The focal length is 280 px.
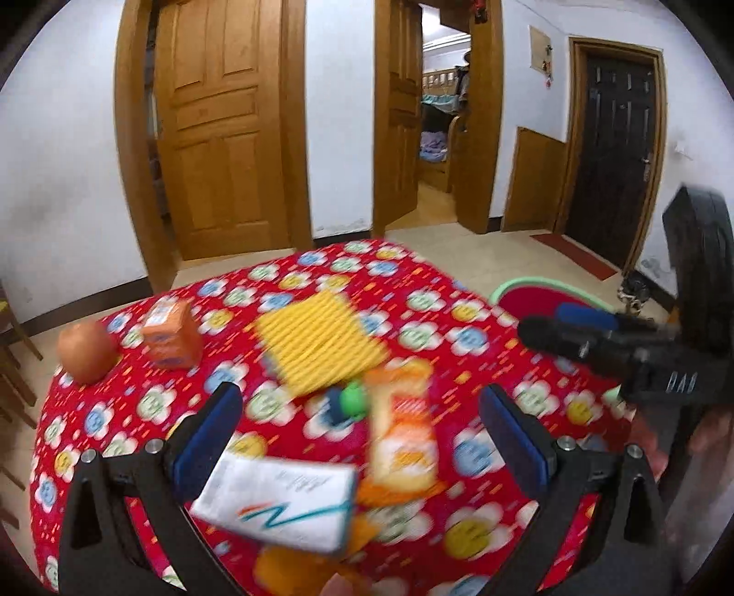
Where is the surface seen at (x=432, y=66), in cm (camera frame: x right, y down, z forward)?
(101.3, -346.6, 294.9)

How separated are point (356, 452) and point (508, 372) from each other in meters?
0.149

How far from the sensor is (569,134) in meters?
1.650

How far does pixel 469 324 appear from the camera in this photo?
0.276m

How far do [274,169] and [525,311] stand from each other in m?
1.479

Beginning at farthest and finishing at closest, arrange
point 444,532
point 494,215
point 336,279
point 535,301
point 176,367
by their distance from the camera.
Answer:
1. point 494,215
2. point 535,301
3. point 336,279
4. point 176,367
5. point 444,532

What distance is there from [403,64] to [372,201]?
3.771 ft

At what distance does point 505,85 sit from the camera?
1.334 meters

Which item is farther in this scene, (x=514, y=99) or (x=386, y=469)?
(x=514, y=99)

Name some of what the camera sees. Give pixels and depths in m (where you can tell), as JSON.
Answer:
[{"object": "white tissue pack", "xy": [279, 504], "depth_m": 0.112}, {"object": "yellow cloth", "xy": [319, 341], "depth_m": 0.204}, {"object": "red flower-print cloth", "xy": [458, 330], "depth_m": 0.269}, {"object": "orange snack wrapper", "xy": [402, 439], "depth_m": 0.149}, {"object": "orange carton", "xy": [171, 333], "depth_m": 0.196}, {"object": "orange fruit", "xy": [85, 351]}]

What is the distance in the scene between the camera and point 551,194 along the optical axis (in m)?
2.000

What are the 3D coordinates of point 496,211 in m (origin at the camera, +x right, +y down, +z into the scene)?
(1.039, -0.717, 1.949)

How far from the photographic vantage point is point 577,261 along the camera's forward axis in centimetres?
171.4

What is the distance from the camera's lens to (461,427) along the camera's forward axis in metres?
0.181

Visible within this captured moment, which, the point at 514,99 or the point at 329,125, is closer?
the point at 329,125

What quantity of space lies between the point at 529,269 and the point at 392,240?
925 mm

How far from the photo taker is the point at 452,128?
263.3 centimetres

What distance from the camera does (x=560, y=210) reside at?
80.93 inches
